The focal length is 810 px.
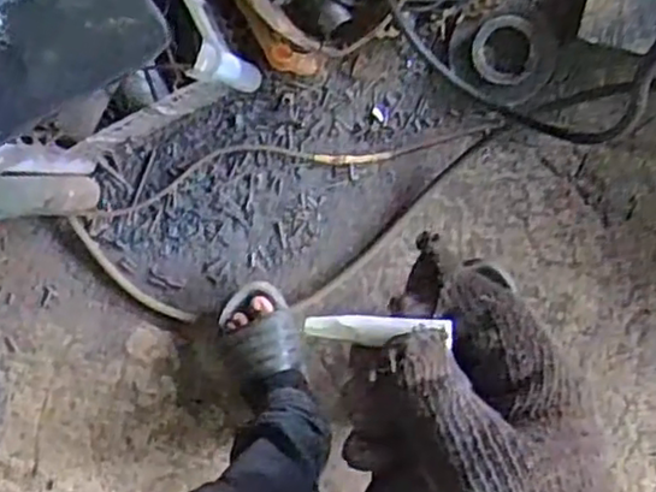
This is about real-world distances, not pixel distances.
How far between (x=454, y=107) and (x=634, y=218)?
0.279 metres

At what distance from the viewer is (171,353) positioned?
116.0cm

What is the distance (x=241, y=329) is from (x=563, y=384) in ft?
2.813

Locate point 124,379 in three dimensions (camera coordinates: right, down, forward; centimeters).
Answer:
(-29.5, 19.4, 117.2)

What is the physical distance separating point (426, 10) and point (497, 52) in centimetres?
10.6

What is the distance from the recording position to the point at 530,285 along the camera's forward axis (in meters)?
1.097

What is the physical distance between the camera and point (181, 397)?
1.168 meters

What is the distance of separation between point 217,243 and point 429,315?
0.843 metres

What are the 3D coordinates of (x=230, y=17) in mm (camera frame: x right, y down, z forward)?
(-126, -296, 1048)

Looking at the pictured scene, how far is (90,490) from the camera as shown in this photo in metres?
1.192

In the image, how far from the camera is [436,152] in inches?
42.48

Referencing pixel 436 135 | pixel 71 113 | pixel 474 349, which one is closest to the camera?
pixel 474 349

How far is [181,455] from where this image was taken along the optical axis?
46.43 inches

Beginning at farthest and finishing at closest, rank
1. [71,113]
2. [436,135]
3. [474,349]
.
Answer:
1. [436,135]
2. [71,113]
3. [474,349]

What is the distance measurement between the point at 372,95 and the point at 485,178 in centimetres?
18.7

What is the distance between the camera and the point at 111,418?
1180mm

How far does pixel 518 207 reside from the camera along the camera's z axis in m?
1.090

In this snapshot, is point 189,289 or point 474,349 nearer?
point 474,349

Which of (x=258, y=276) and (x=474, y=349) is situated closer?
(x=474, y=349)

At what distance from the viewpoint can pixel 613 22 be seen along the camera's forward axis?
94.0 cm

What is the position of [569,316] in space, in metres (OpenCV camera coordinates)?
(0.328, 0.096, 1.104)

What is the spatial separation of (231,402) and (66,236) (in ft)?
1.087
